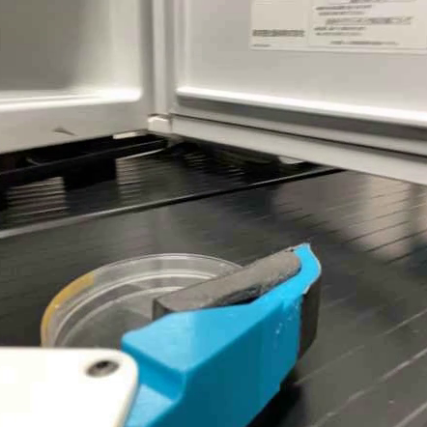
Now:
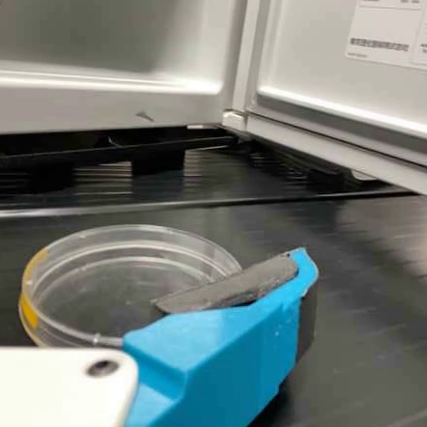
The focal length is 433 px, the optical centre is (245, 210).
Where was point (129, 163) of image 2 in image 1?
[60, 180]
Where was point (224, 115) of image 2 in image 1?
[149, 120]
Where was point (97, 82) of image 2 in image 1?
[10, 104]
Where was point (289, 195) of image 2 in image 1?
[222, 187]
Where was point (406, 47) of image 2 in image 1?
[302, 33]
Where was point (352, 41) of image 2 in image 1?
[254, 32]
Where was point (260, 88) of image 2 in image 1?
[179, 89]
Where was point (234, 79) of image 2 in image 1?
[153, 84]
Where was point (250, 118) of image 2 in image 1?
[175, 119]
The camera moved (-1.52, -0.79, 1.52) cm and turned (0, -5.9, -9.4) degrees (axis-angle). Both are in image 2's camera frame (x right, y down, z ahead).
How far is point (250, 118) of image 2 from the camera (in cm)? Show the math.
Same point in image 1: (175, 119)
Lens distortion: small
With the camera's turn undone = (175, 119) rotated by (0, 5.9, 9.4) degrees = (236, 113)
Disparity in x = 236 - 250 = -14 px
Pixels from centre = 236 - 245 = -9 px
Depth = (focal length * move right - pixels from centre * move ahead) / disparity = (433 * (-1.52) - (-9) * 1.52) / (-14) = (-658.16 - (-13.68)) / (-14) = -644.48 / (-14) = 46.0 cm
